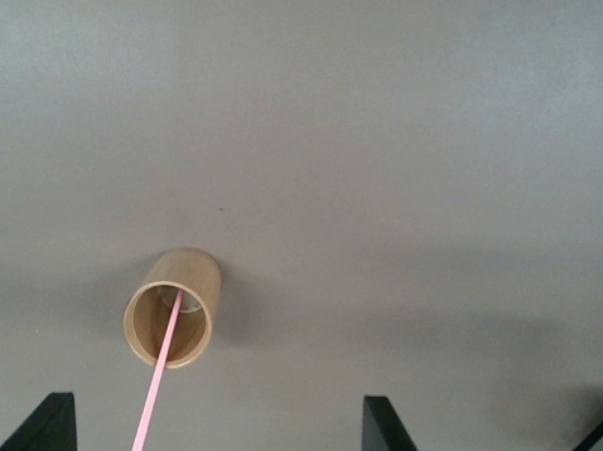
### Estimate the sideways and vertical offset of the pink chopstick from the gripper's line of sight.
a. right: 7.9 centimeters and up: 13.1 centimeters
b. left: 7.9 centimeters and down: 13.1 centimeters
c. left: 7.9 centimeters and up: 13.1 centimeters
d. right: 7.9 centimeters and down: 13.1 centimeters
b

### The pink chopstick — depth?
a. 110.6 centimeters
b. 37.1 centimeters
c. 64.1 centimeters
b

